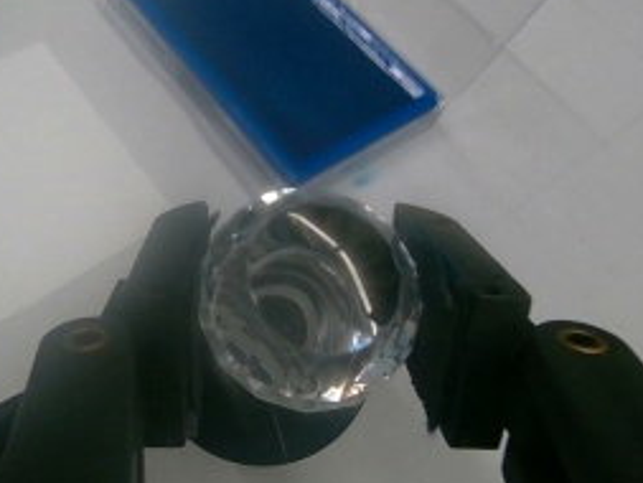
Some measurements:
Q: Is it the spot at pixel (270, 120) or the stamp seen at (308, 311) that's farther from the camera? Reply in plain English.
A: Depth comparison of the spot at pixel (270, 120) and the stamp seen at (308, 311): the farther is the spot at pixel (270, 120).
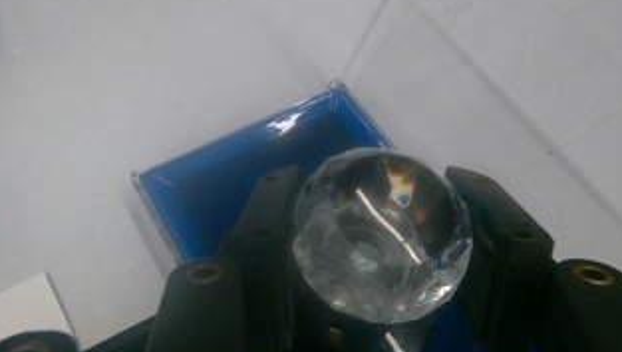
Q: Is it the spot at pixel (593, 174) or the spot at pixel (507, 319) that's farther from the camera? Reply in plain English.
A: Depth comparison of the spot at pixel (593, 174) and the spot at pixel (507, 319): the farther is the spot at pixel (593, 174).
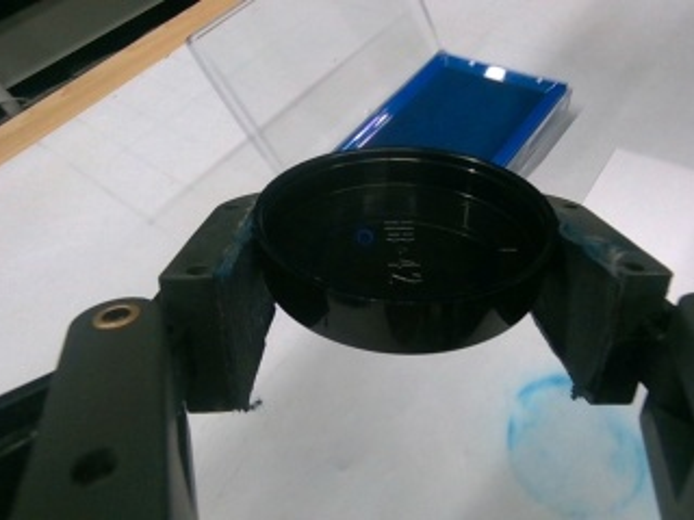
Q: Is it the cap seen at (406, 254) or the spot at pixel (98, 24) that's farther from the camera? Reply in plain English.
A: Depth comparison of the cap seen at (406, 254) and the spot at pixel (98, 24): the farther is the spot at pixel (98, 24).
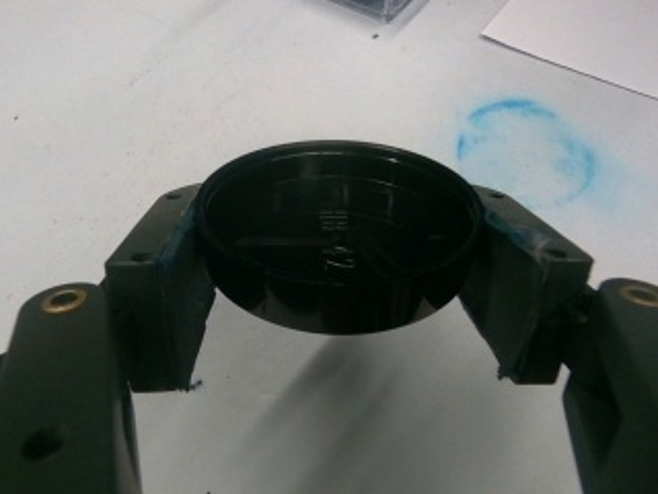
Q: Is it the spot at pixel (513, 169) or the round black cap seen at (340, 237) that's farther from the camera? Reply in plain English.
A: Depth comparison of the spot at pixel (513, 169) and the round black cap seen at (340, 237): the farther is the spot at pixel (513, 169).
